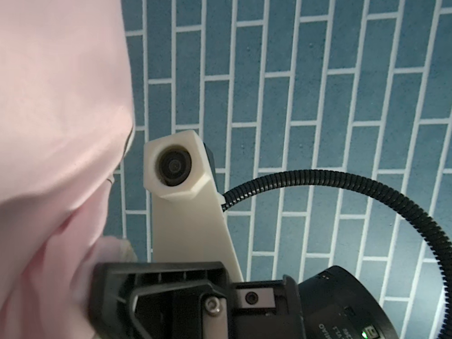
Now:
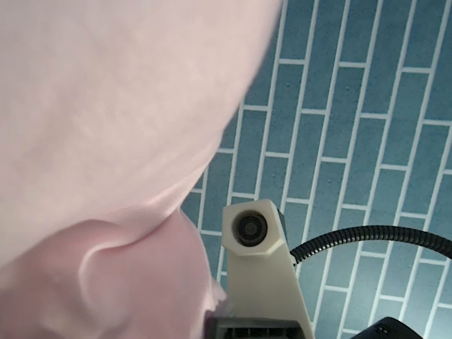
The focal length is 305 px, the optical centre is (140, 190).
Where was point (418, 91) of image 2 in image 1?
[386, 39]
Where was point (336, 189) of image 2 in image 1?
[309, 154]
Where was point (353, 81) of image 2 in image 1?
[316, 36]
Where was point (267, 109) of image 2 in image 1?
[229, 77]
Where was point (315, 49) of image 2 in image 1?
[273, 7]
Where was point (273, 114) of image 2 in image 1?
[236, 82]
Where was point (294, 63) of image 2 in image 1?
[252, 24]
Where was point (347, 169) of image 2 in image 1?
[318, 131]
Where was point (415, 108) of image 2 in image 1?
[385, 58]
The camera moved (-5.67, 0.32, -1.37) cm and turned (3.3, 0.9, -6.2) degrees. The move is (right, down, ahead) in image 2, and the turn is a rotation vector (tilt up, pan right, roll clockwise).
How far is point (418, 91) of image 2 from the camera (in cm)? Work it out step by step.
In image 1: (386, 39)
Lens distortion: small, but non-square pixels can throw off triangulation
Depth: about 42.0 cm
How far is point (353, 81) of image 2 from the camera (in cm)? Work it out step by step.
In image 1: (316, 36)
Lens distortion: small, but non-square pixels can throw off triangulation
Depth: about 43.0 cm
